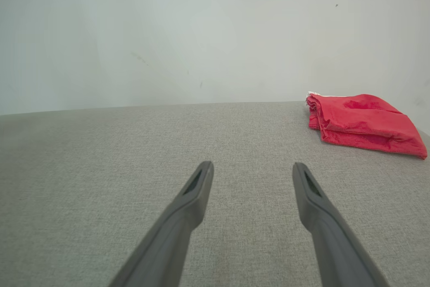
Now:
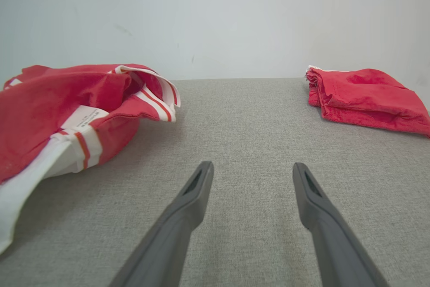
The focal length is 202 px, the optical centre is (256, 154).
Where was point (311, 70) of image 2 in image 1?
[310, 96]
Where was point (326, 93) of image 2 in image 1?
[325, 118]
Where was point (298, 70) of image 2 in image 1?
[299, 93]
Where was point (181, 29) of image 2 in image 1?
[191, 57]
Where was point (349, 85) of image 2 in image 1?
[345, 110]
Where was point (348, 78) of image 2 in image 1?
[345, 104]
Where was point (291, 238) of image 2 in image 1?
[294, 251]
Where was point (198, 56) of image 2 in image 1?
[206, 81]
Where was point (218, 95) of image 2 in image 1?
[226, 119]
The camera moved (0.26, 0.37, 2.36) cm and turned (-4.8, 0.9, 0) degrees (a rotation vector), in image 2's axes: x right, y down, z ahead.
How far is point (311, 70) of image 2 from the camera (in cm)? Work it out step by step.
Same point in image 1: (310, 96)
Lens distortion: small
Corrected for the turn = (310, 96) rotated by (4.8, -0.9, 0) degrees = (308, 77)
Disparity in y = 77 − 70 = 7 px, too small to triangulate
Depth by eye ≈ 33.9 cm
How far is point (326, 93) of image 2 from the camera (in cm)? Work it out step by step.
Same point in image 1: (325, 118)
Lens distortion: small
Corrected for the turn = (325, 118) rotated by (4.8, -0.9, 0) degrees = (323, 100)
Disparity in y = 100 − 93 = 7 px, too small to triangulate
Depth by eye ≈ 25.8 cm
